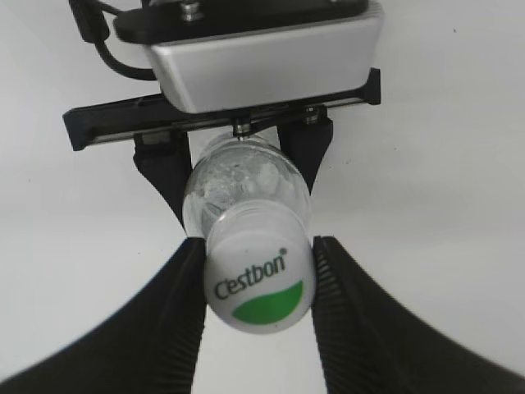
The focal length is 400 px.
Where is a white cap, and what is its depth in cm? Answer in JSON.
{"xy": [259, 270], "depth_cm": 9.7}
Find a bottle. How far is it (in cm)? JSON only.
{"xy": [238, 168], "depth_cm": 16.4}
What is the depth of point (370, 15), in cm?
11.0
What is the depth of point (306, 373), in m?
0.303
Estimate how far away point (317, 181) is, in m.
0.287
